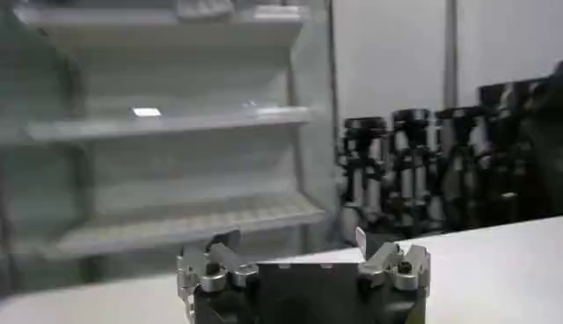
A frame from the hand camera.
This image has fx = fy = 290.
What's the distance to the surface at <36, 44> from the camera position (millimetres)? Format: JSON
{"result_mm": 965}
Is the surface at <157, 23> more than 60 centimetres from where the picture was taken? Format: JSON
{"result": true}
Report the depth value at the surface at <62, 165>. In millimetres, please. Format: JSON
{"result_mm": 1079}
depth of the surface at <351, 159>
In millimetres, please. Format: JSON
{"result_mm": 1275}
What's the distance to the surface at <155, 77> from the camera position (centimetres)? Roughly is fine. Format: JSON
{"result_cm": 124}
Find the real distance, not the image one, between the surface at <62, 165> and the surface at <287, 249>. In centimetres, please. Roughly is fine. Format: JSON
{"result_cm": 98}
